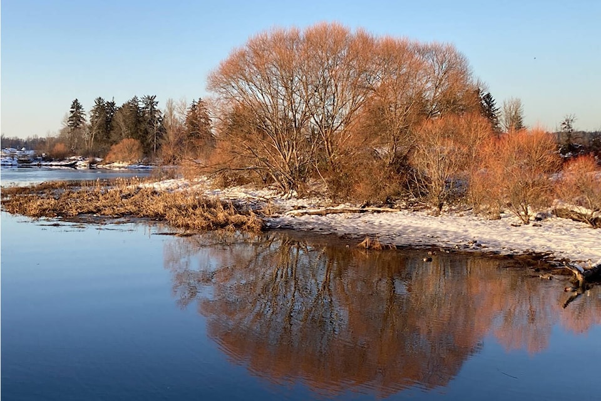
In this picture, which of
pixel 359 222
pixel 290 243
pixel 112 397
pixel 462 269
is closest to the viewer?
pixel 112 397

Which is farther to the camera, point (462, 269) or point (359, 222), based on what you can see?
point (359, 222)

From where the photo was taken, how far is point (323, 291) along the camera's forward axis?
10055 millimetres

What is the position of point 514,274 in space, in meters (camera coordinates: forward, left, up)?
(11.59, -4.98, -1.71)

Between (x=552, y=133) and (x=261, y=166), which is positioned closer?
(x=552, y=133)

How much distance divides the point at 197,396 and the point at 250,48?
75.7ft

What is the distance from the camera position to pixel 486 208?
19391 millimetres

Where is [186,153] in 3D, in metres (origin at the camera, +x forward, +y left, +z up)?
(30.12, 6.86, 2.81)

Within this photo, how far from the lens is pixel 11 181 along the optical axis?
37.8 metres

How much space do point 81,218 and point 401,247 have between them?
13.3 metres

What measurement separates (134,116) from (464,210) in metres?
65.6

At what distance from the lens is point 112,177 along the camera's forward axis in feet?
145

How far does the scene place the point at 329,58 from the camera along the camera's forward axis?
25578mm

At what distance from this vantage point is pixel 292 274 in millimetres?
11617

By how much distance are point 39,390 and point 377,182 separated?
18066 millimetres

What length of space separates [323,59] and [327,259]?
1511 cm

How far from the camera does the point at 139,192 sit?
2697 centimetres

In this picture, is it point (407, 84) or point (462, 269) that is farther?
point (407, 84)

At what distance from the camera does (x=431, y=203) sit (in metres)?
21.5

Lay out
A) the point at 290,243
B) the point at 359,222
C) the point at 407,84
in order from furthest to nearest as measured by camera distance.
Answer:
1. the point at 407,84
2. the point at 359,222
3. the point at 290,243

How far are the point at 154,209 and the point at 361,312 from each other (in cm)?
1500

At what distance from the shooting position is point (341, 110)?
26906mm

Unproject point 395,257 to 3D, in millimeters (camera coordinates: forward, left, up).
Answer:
(13414, -2548, -1539)
